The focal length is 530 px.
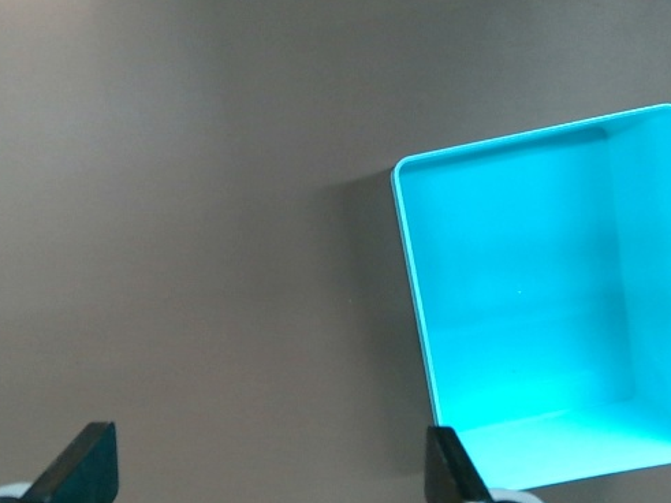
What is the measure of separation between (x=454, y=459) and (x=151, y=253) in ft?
1.58

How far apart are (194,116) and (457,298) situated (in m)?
0.33

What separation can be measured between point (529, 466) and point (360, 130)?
368 millimetres

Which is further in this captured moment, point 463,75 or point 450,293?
point 450,293

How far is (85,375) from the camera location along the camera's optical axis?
1.884ft

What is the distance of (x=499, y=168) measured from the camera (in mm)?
549

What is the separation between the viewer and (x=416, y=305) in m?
0.49

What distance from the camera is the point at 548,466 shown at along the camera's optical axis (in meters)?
0.51

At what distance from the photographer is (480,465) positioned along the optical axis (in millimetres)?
536

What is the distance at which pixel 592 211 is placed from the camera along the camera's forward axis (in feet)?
1.84

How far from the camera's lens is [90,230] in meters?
0.55

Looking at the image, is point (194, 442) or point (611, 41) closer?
point (611, 41)

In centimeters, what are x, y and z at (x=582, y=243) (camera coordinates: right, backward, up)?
(25.9, -56.6, 0.8)

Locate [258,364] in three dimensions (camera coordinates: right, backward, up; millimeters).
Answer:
(-84, -577, -123)

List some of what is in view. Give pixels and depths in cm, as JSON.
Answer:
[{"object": "blue box", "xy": [554, 291], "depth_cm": 57.4}]

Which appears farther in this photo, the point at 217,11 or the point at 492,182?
the point at 492,182

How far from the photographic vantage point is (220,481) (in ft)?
1.97

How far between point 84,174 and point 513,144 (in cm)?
44.3
